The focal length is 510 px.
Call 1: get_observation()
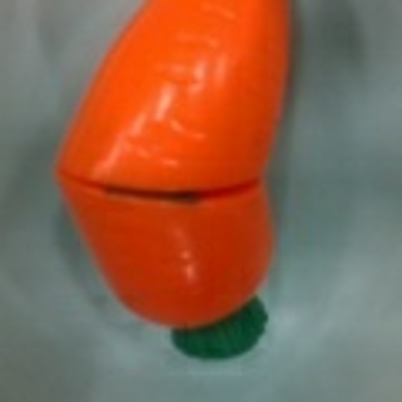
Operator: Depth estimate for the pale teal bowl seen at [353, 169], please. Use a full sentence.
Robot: The camera sees the pale teal bowl seen at [353, 169] at a depth of 11.3 cm.
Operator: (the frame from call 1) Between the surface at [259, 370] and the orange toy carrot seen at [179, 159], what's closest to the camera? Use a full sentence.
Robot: Comparing the surface at [259, 370] with the orange toy carrot seen at [179, 159], the nearer to the camera is the orange toy carrot seen at [179, 159].
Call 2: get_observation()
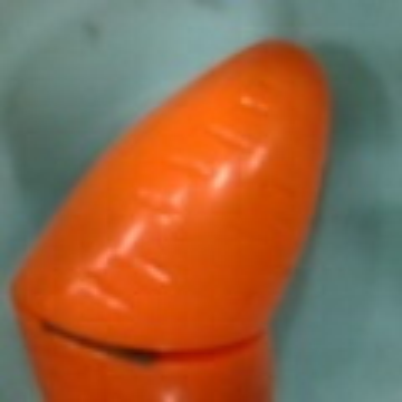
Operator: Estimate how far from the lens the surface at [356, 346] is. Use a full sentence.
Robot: The distance from the camera to the surface at [356, 346] comes out to 10.6 cm.
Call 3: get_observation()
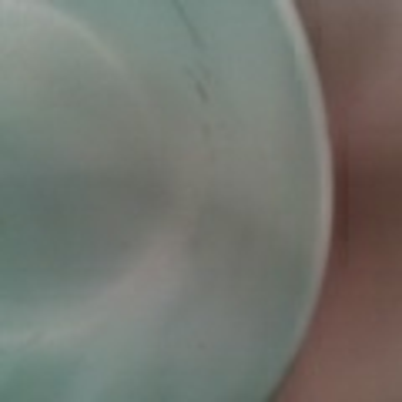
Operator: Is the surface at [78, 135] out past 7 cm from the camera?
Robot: yes
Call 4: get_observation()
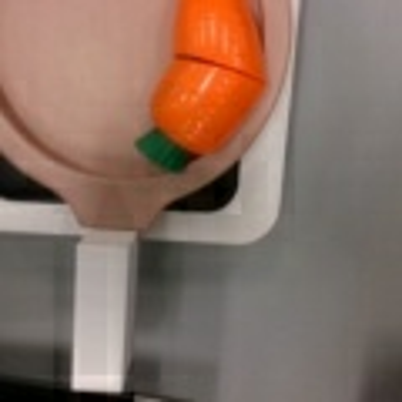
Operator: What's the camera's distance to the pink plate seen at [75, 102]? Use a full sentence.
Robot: The camera is separated from the pink plate seen at [75, 102] by 21.8 cm.
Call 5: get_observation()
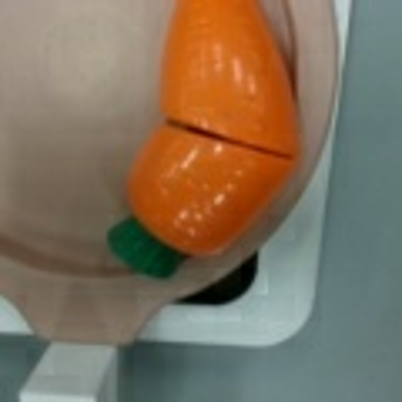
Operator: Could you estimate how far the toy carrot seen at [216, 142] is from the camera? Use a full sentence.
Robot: The distance between the lens and the toy carrot seen at [216, 142] is 11.2 cm.
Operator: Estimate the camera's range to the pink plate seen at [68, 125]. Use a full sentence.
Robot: The range from the camera to the pink plate seen at [68, 125] is 14.6 cm.
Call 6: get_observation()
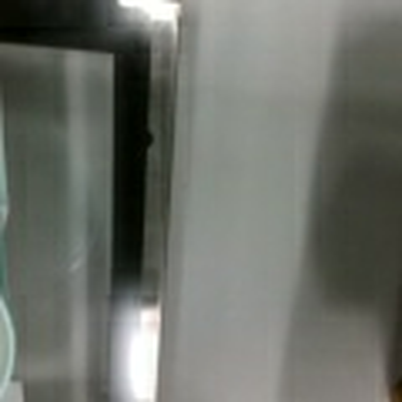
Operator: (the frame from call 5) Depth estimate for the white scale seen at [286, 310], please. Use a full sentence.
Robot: The white scale seen at [286, 310] has a depth from the camera of 16.9 cm.
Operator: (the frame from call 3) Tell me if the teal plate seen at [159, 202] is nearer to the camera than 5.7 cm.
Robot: no
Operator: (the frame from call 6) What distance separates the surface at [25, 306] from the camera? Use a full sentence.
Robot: The photo places the surface at [25, 306] at a depth of 31.6 cm.
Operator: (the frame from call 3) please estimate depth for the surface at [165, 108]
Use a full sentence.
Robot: From the lens, the surface at [165, 108] is about 11.3 cm away.
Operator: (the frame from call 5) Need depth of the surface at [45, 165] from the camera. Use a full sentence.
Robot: The surface at [45, 165] sits 14.9 cm from the camera.
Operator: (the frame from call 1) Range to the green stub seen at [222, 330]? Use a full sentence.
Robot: The depth of the green stub seen at [222, 330] is 10.1 cm.
